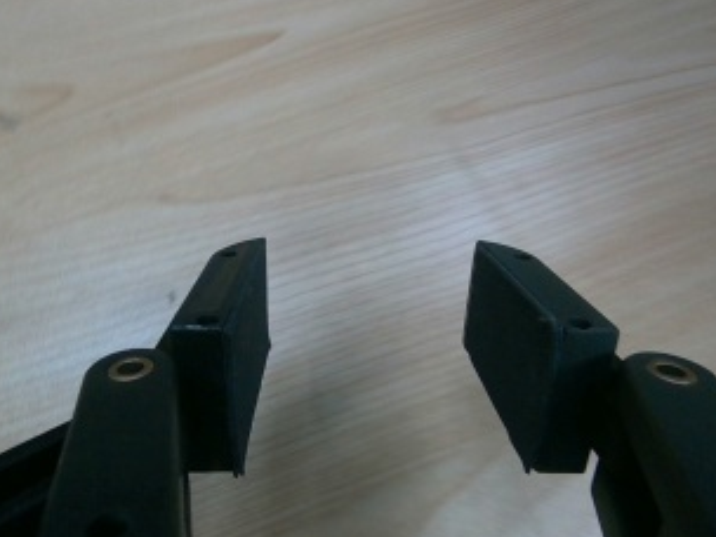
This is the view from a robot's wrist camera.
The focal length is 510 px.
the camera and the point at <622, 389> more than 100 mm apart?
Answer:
No.
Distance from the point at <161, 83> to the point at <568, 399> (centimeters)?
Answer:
~15.4 cm.
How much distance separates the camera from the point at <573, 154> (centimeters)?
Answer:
~16.8 cm.
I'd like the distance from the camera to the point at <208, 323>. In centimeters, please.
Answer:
~7.6 cm.
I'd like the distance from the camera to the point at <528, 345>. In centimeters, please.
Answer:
~8.3 cm.
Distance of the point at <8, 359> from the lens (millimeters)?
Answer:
~126 mm.
